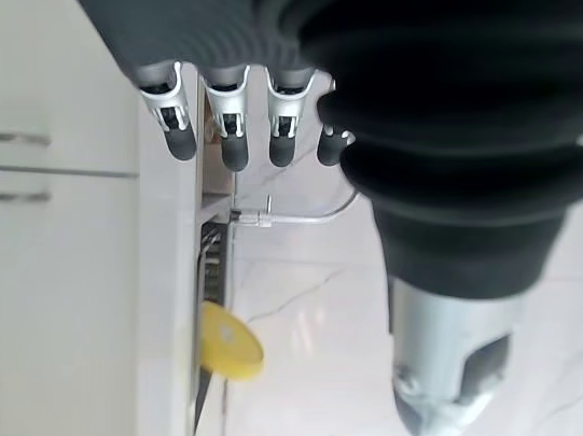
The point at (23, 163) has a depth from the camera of 36.7 cm.
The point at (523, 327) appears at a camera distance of 93.0 cm.
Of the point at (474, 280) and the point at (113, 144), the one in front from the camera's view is the point at (474, 280).
